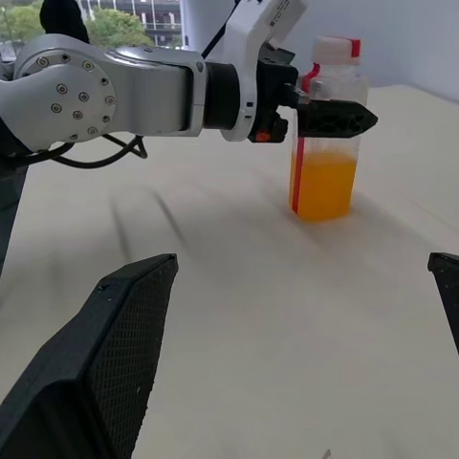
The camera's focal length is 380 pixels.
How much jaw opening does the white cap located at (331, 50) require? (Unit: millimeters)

20 millimeters.

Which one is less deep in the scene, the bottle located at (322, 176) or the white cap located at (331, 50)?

The white cap.

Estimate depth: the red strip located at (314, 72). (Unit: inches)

12.2 inches.

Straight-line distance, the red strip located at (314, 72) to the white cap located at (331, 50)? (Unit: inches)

0.8 inches.

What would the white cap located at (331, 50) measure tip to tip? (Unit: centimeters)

3.9 centimeters.

